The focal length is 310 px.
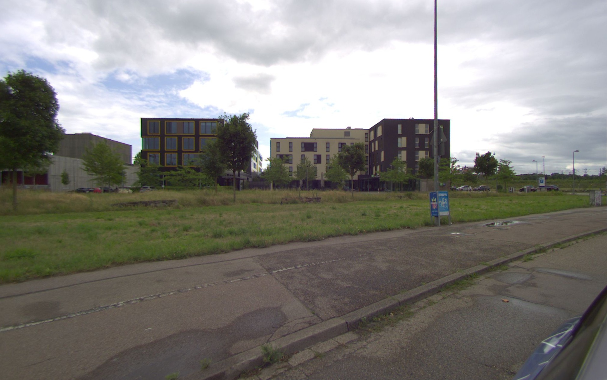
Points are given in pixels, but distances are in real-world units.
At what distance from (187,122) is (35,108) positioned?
182ft

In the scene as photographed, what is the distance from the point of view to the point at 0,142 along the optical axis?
14.6m

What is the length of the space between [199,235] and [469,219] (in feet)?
35.2

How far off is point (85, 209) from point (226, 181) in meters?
57.1

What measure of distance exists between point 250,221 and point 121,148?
45.6m

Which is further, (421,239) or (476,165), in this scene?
(476,165)

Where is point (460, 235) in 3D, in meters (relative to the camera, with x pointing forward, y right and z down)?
(8.96, 4.60, 1.35)

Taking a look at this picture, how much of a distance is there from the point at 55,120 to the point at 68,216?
5.76 metres

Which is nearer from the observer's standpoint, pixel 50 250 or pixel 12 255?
pixel 12 255

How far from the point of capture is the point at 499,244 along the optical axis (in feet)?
25.4

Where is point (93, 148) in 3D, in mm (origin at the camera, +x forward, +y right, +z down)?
(35113, -23092, -4016)

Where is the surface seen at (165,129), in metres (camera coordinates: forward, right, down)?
(68.87, -29.44, -12.03)

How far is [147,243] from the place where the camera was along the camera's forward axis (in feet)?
23.7

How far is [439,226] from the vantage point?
1081 cm

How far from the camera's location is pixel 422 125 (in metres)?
71.9

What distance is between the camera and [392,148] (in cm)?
7146

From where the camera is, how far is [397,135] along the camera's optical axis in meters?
71.6

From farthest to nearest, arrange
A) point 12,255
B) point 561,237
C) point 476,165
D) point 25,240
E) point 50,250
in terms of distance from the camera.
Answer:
point 476,165 → point 561,237 → point 25,240 → point 50,250 → point 12,255

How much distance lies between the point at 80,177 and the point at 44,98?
7428 centimetres

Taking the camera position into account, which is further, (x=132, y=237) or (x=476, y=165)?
(x=476, y=165)

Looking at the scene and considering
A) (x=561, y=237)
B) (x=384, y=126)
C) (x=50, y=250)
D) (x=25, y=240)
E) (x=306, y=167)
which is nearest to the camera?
(x=50, y=250)

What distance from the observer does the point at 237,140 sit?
71.4 ft

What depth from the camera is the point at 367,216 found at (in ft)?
46.4
